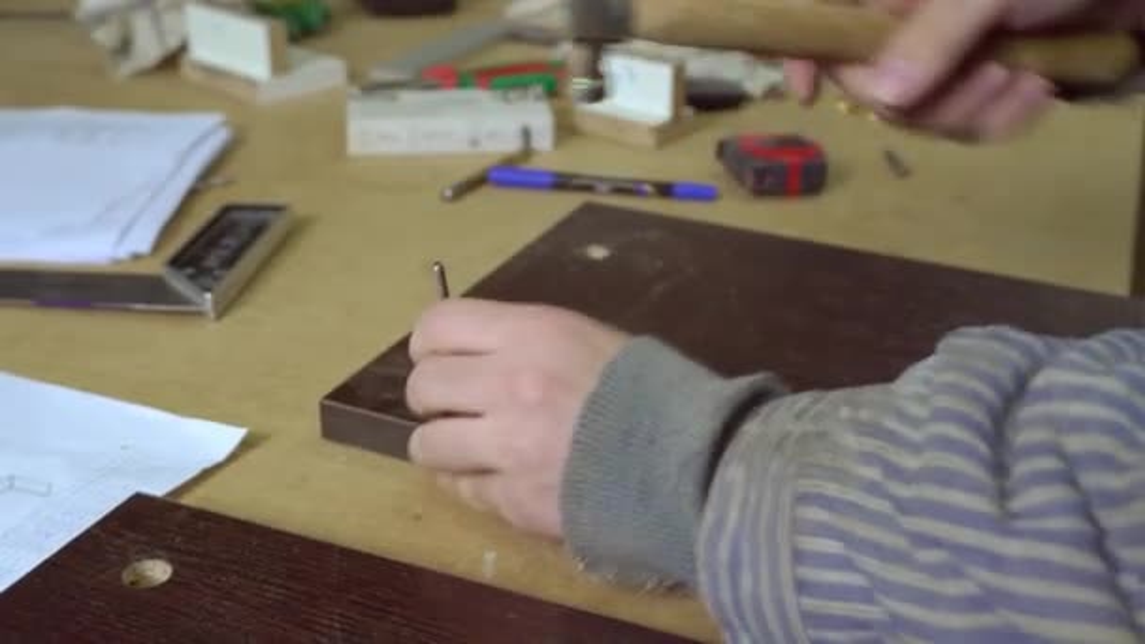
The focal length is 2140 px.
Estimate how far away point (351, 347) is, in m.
1.078
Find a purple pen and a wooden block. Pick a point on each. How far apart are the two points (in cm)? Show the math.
Purple pen: at (599, 183), depth ≈ 125.3 cm
Wooden block: at (447, 123), depth ≈ 130.7 cm
Difference across the image ≈ 10.1 cm
Depth difference = 130.7 − 125.3 = 5.4 cm
Distance = √(difference across the image² + depth difference²) = √(10.1² + 5.4²) = 11.5 cm
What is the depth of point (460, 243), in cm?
118.8
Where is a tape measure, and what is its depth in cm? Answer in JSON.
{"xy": [774, 164], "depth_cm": 124.0}
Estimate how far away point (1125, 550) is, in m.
0.803
